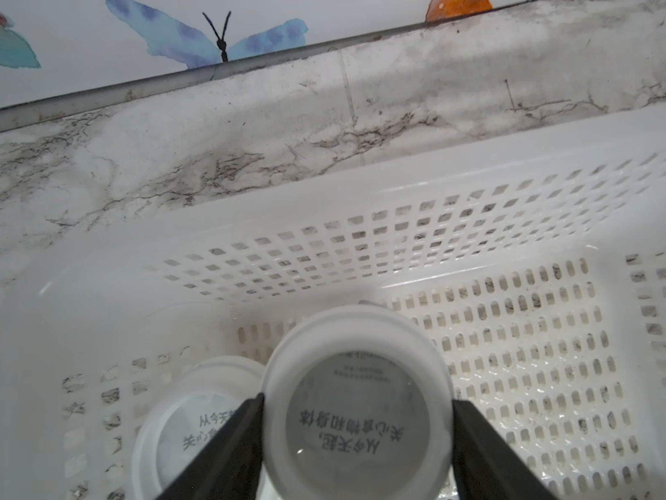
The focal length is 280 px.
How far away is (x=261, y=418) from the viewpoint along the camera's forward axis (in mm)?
90

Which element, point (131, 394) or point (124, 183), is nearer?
point (131, 394)

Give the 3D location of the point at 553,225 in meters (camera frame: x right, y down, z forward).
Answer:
(0.130, -0.014, 0.155)

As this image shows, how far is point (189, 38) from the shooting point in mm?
239

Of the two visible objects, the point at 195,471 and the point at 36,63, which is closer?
the point at 195,471

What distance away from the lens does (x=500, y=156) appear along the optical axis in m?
0.10

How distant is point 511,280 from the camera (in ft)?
0.62

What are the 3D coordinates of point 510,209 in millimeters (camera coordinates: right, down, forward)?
(87, -18, 130)

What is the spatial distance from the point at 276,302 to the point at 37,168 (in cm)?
23.8

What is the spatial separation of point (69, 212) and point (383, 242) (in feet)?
0.86

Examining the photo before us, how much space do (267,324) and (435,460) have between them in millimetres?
147

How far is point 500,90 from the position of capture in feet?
0.70

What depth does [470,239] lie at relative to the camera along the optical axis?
6.15 inches

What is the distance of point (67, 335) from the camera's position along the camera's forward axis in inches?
4.95

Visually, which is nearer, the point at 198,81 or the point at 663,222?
the point at 663,222

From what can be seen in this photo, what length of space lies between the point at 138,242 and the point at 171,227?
0.047 ft

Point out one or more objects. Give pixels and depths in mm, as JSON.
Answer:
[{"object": "basket", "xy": [514, 203], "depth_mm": 126}]

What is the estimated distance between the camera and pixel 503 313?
186 millimetres
